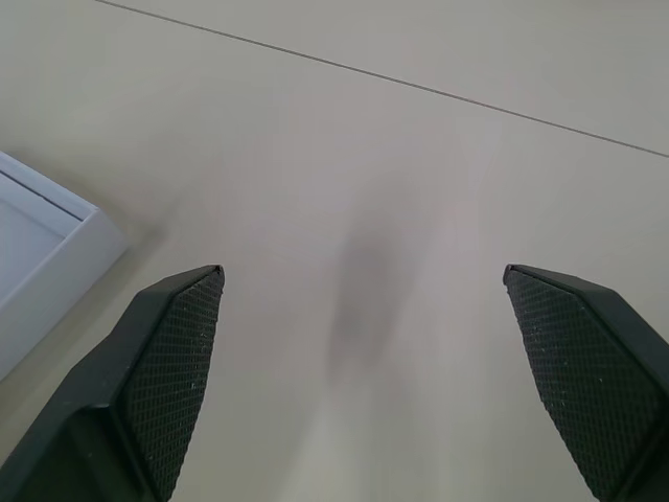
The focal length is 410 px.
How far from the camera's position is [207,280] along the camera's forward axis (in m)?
0.091

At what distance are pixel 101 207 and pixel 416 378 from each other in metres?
0.150

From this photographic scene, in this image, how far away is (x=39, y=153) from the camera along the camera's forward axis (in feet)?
0.650

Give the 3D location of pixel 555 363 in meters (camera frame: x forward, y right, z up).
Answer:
(0.080, 0.044, -0.022)

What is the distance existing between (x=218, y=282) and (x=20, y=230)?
129 mm

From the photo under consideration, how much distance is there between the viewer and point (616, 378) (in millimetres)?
64

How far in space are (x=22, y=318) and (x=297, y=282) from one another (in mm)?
96

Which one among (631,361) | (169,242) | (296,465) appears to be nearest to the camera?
(631,361)

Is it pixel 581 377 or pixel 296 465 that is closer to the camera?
pixel 581 377

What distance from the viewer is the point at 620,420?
0.207ft

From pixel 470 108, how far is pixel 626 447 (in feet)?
0.597

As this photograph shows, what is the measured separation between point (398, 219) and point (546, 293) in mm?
96

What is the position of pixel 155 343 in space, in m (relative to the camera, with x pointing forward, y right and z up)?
(0.065, -0.027, -0.015)

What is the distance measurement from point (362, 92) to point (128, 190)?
0.413 feet

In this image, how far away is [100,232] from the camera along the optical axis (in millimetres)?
152

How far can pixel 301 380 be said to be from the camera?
0.464 feet

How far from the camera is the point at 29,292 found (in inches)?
5.42

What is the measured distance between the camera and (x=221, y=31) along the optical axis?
0.809 ft

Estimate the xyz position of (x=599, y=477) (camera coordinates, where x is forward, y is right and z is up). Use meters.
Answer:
(0.067, 0.044, -0.037)

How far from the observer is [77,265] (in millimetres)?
151

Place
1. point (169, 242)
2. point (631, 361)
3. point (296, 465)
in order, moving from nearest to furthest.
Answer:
point (631, 361), point (296, 465), point (169, 242)

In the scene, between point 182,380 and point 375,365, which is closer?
point 182,380

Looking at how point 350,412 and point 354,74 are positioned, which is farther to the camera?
point 354,74
